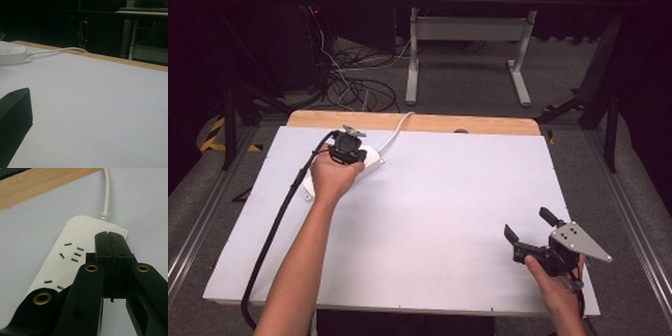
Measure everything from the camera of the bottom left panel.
Operator: Quick check: how far is the spot at pixel 138,236 from the power strip at 67,262? No need to be exact.
Robot: approx. 4 inches
Operator: As seen in the photo, which lies farther from the camera: the power strip at 67,262 or the spot at pixel 148,209?
Robot: the spot at pixel 148,209
Operator: How much distance separates the camera from the spot at pixel 141,230? No need to be exact.
Robot: approx. 7 inches
Operator: Say the depth of the spot at pixel 99,202. No need to be exact.
Robot: approx. 9 inches
